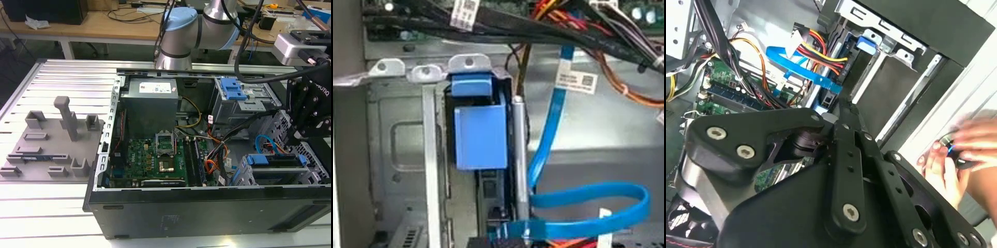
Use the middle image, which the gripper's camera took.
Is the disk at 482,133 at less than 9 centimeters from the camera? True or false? False
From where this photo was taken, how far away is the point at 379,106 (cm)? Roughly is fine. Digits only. 35
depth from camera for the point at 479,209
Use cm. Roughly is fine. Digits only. 21
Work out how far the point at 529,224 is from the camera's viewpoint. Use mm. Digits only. 207
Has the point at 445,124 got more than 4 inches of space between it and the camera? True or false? True
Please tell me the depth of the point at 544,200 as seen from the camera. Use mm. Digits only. 259
